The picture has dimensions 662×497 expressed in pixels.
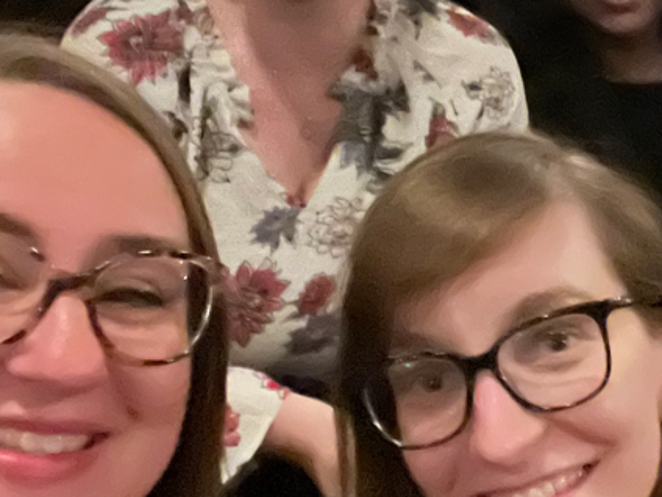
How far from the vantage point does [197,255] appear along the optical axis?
635 millimetres

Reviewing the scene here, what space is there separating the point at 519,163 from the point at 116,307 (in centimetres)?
23

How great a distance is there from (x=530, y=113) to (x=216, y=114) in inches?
11.8

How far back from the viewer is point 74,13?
1.17m

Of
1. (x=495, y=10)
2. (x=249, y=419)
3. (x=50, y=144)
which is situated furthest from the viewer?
(x=495, y=10)

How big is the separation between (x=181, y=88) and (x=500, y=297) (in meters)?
0.48

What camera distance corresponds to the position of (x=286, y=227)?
1030 mm

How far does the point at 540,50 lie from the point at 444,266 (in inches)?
23.7

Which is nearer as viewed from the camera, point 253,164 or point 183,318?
point 183,318

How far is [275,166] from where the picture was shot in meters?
1.05

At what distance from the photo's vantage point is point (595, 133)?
1144 millimetres

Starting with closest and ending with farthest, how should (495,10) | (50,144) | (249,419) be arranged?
1. (50,144)
2. (249,419)
3. (495,10)

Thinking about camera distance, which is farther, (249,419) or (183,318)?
(249,419)

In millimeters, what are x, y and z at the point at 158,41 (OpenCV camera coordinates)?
(-136, -169, 1067)

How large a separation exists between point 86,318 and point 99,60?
1.64 ft

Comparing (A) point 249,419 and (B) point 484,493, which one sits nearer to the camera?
(B) point 484,493

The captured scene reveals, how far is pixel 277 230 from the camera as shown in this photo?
103 cm

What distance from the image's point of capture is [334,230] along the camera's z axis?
103cm

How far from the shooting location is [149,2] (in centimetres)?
109

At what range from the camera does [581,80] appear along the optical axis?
1170 mm

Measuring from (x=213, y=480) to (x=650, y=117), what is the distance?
2.06 feet

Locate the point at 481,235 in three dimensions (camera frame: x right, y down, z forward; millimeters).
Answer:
(80, -7, 654)

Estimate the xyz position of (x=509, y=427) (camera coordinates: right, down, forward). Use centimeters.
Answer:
(9, 9, 62)
